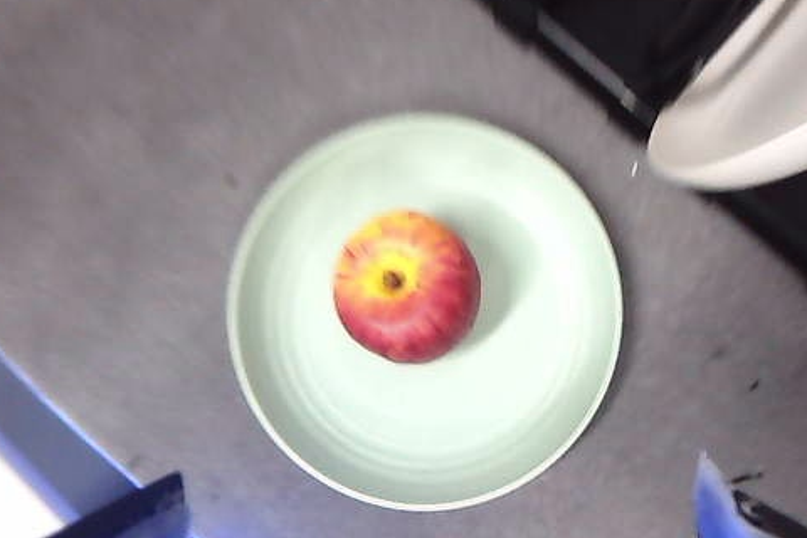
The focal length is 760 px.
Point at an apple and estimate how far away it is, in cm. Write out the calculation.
Position in the image: (407, 276)
Edges: (342, 254), (473, 320)
Size in pixels = √((473 − 342)² + (320 − 254)²) = 147 px
True size ≈ 6.7 cm
Distance = focal length × true size ÷ size in pixels = 760 × 6.7 ÷ 147 = 34.6 cm
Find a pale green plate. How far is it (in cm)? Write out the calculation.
Position in the image: (453, 431)
Edges: (424, 115), (424, 510)
Size in pixels = 510 − 115 = 395 px
True size ≈ 20.3 cm
Distance = focal length × true size ÷ size in pixels = 760 × 20.3 ÷ 395 = 39.1 cm
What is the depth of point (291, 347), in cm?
40.1
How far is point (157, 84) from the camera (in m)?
0.42
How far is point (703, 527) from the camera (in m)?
0.12
